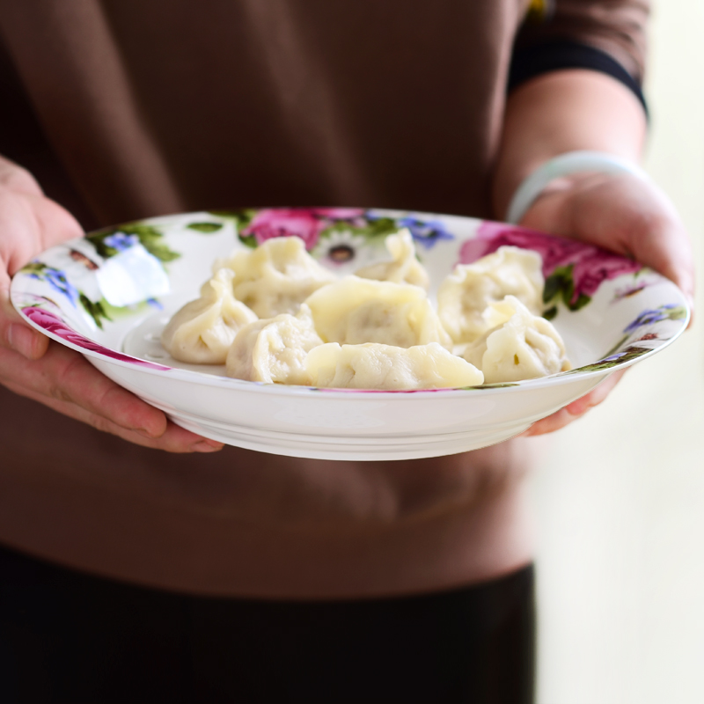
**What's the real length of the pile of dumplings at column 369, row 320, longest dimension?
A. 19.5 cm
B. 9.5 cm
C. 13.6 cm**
C

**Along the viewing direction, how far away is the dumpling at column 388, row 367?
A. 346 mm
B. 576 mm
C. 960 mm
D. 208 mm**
A

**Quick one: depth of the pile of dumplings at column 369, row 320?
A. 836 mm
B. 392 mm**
B

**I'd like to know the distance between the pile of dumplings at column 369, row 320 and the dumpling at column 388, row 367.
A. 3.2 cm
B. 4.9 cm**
B

